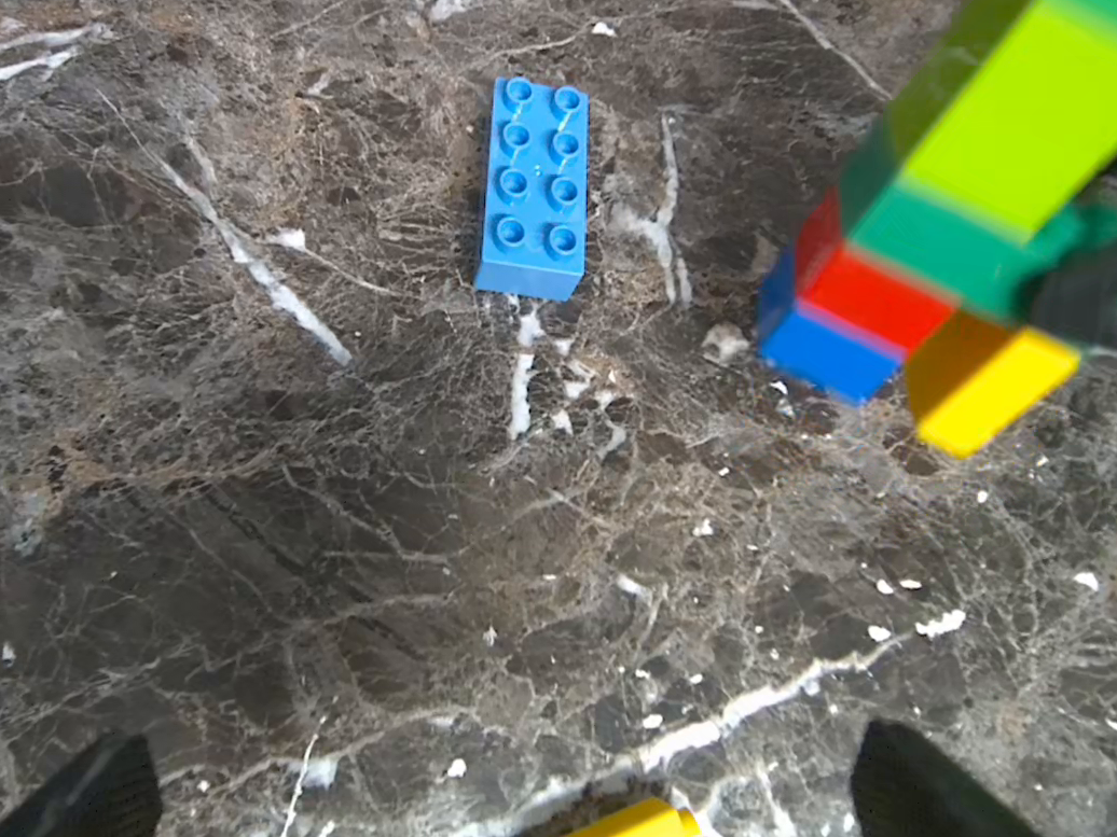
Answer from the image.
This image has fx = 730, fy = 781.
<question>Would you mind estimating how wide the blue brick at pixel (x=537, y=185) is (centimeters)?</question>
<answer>3.2 cm</answer>
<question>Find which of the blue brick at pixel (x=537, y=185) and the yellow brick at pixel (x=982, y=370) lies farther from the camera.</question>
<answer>The blue brick</answer>
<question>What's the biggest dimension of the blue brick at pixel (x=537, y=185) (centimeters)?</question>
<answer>6.7 cm</answer>
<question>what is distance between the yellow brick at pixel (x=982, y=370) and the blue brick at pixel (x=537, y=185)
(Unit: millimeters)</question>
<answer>130 mm</answer>
